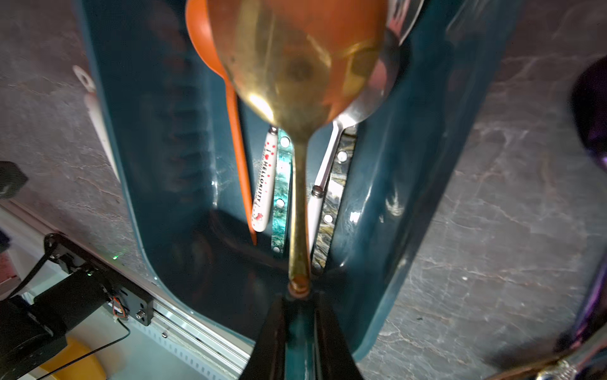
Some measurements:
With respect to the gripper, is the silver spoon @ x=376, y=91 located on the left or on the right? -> Right.
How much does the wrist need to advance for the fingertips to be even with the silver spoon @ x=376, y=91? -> 2.2 in.
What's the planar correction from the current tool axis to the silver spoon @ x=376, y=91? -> Right by 1.5 in, then up by 3.1 in.
